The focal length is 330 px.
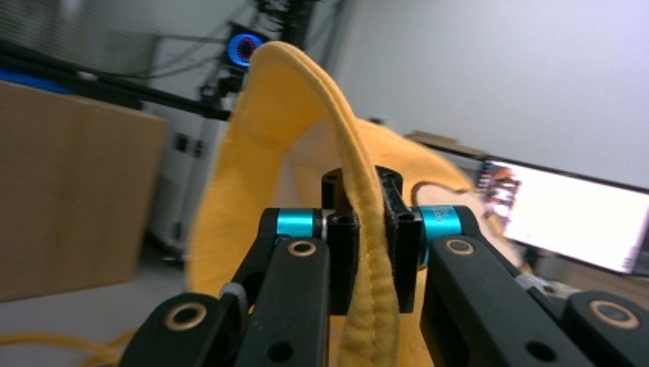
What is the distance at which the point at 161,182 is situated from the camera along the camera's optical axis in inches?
82.59

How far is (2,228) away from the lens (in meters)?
1.283

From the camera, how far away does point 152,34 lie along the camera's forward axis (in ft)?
7.531

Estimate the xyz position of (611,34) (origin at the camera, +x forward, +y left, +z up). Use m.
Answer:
(2.504, -2.170, 1.126)

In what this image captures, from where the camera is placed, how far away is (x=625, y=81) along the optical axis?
245.2cm

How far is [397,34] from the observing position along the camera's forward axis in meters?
3.415

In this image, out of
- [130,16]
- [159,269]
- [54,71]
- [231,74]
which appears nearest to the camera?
[54,71]

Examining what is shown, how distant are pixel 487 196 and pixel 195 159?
158.8 cm

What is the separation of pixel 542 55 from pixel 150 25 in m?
3.035

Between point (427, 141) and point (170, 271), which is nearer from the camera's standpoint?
point (170, 271)

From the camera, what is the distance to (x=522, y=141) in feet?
9.134

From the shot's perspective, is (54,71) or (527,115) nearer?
(54,71)

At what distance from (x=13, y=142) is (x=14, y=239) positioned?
1.284 ft

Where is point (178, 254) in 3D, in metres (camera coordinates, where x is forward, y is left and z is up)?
(2.012, 0.887, -0.435)

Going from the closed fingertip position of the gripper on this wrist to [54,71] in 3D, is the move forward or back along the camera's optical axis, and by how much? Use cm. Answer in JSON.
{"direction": "forward", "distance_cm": 64.1}

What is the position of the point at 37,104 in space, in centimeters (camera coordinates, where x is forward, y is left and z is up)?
(125.8, 109.4, 29.8)

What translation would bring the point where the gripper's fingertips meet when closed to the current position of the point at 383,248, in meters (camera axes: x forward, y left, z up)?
(-0.027, -0.006, -0.010)

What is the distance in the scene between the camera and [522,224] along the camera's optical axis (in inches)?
58.38

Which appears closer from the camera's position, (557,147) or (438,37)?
(557,147)

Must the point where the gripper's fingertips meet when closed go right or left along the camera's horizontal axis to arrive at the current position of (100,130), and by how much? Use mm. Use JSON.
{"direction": "left", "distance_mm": 989}

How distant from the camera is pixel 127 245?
168.2cm

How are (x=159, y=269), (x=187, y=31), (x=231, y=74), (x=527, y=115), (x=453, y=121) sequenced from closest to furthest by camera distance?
(x=231, y=74) → (x=159, y=269) → (x=187, y=31) → (x=527, y=115) → (x=453, y=121)

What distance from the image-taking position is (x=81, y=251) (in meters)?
1.519

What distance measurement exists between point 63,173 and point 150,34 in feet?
4.433

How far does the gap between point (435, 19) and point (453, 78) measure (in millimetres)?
638

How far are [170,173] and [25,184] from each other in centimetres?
79.4

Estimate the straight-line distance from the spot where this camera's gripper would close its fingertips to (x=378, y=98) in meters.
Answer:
3.554
